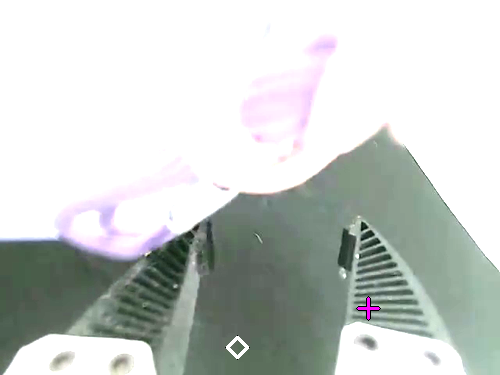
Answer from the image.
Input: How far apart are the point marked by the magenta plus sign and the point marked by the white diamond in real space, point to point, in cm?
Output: It's about 21.4cm.
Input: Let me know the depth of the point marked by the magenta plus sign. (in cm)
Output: The depth is 8.6cm.
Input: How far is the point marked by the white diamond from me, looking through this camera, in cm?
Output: 27.3cm or so.
